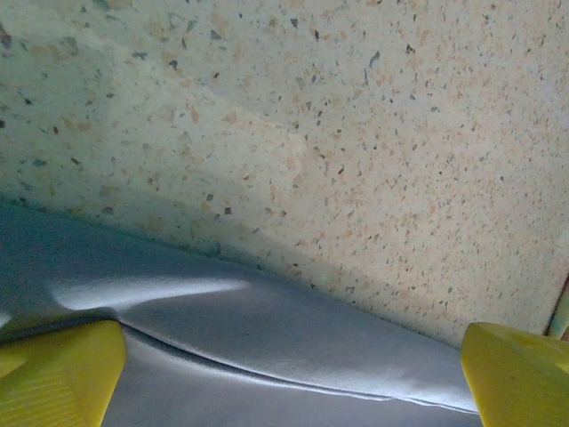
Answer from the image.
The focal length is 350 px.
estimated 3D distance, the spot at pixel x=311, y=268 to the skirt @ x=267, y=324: 26 millimetres
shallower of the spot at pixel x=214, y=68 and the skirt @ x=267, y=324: The spot at pixel x=214, y=68
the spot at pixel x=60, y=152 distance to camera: 78 millimetres
